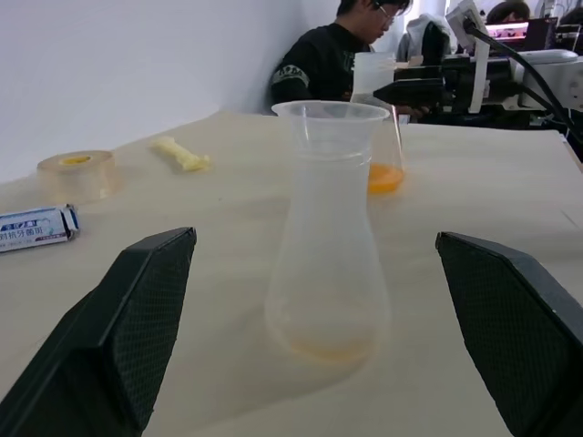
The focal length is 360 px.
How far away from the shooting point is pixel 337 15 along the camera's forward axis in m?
1.249

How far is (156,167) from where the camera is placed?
0.579m

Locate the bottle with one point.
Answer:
(328, 236)

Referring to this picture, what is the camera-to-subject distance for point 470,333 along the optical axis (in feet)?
0.276

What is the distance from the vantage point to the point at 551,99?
0.324 meters

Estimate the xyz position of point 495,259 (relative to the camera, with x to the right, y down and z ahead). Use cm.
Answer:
(4.3, 0.8, 7.5)

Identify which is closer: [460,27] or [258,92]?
[460,27]

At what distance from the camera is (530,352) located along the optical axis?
0.214 feet

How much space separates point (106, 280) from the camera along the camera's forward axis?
0.067m

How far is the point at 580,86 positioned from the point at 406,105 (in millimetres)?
152

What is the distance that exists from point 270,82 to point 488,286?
111.3 centimetres

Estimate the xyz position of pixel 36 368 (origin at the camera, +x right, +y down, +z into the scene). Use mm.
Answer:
(-39, 23, 53)

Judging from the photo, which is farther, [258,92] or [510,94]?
[258,92]

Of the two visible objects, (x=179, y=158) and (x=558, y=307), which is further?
(x=179, y=158)

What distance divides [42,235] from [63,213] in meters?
0.029

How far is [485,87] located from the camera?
1.146ft

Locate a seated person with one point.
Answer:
(342,54)

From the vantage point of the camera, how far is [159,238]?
0.274 ft

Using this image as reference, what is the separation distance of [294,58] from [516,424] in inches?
46.36
